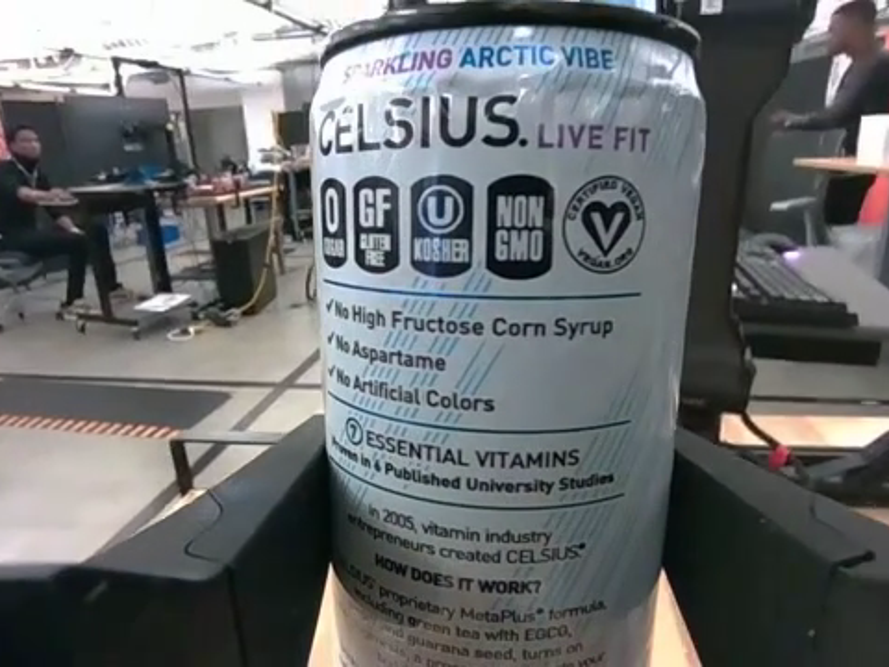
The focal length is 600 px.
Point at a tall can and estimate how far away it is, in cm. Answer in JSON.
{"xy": [508, 112], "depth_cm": 6.2}
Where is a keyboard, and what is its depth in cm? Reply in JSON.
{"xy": [775, 297], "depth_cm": 80.3}
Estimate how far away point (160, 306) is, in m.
3.907
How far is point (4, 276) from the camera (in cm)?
404.5
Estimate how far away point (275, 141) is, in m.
5.296
